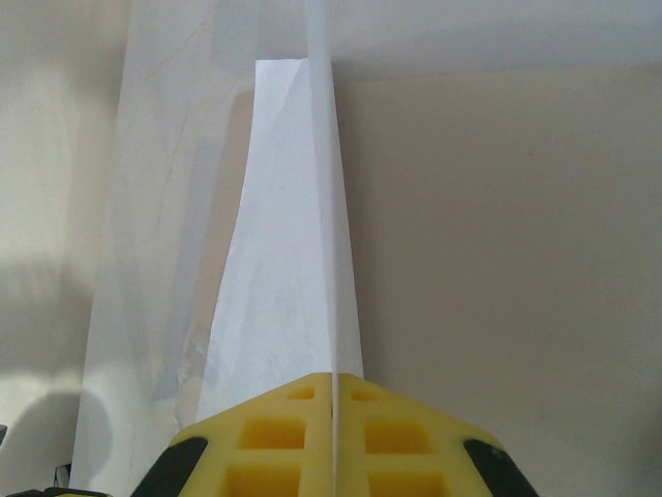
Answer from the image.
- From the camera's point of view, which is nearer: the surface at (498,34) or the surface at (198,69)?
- the surface at (498,34)
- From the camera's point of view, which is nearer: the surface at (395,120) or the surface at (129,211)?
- the surface at (395,120)
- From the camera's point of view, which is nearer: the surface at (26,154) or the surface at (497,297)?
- the surface at (497,297)
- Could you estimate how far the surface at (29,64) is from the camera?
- 45.2 centimetres
